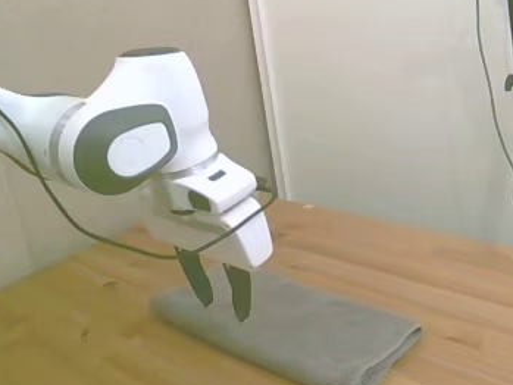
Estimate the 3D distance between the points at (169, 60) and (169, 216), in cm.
21.0
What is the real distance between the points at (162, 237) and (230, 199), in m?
0.17
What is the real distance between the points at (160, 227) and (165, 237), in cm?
1.5
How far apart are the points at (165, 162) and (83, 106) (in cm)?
9.8
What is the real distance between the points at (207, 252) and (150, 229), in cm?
11.2
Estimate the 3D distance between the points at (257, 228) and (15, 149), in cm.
26.9
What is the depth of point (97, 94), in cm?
58.1
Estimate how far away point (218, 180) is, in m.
0.64
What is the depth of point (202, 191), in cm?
62.0
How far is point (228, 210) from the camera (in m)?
0.63
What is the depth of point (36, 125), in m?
0.60
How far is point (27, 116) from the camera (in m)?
0.61
